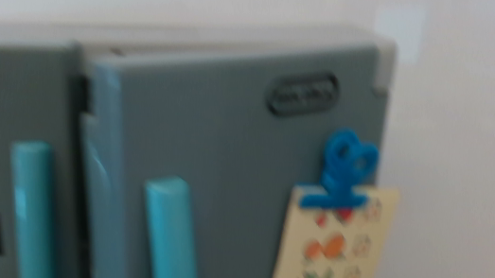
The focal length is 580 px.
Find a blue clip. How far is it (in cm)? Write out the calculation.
Location: (350, 159)
Opposite edges: (329, 208), (360, 142)
Apparent size = sqrt((360 - 329)^2 + (208 - 142)^2) = 73 px
Real size ≈ 3.8 cm
Depth = focal length * real size / apparent size = 580 * 3.8 / 73 = 30.2 cm
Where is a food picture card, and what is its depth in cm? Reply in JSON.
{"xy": [329, 251], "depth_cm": 32.8}
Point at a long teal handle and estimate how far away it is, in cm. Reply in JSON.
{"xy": [31, 156], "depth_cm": 30.1}
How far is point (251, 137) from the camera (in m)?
0.279
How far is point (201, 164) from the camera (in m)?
0.268
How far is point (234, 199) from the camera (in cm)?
28.5
